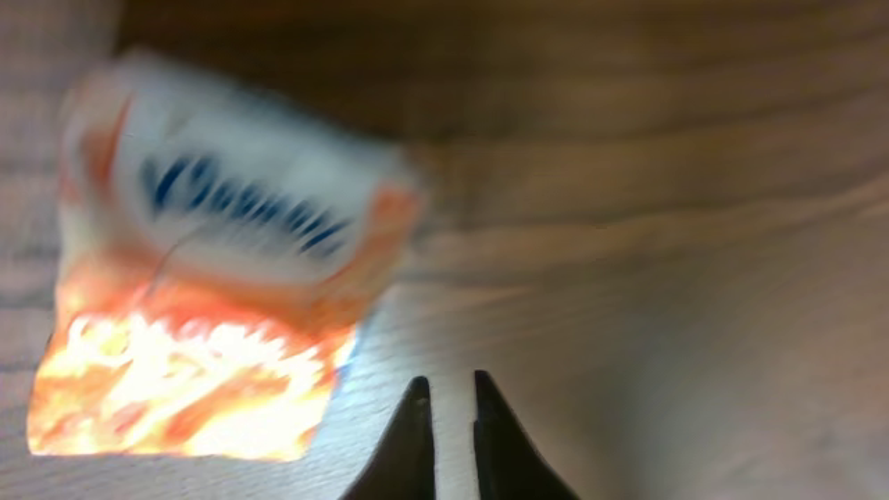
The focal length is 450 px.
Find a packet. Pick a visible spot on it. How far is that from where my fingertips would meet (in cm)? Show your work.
Where the fingertips would meet: pixel (439, 413), depth ≈ 9.5 cm
Packet: pixel (239, 210), depth ≈ 8.7 cm
Ahead = object depth - fingertip depth = 8.7 - 9.5 = -0.8 cm
Right of the fingertips ≈ -3.9 cm
Down from the fingertips ≈ -4.2 cm
Straight-line distance = sqrt(ahead^2 + right^2 + down^2) = sqrt((-0.8)^2 + (-3.9)^2 + (-4.2)^2) = 5.8 cm
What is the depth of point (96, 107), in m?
0.079
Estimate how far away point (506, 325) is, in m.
0.145
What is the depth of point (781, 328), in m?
0.206
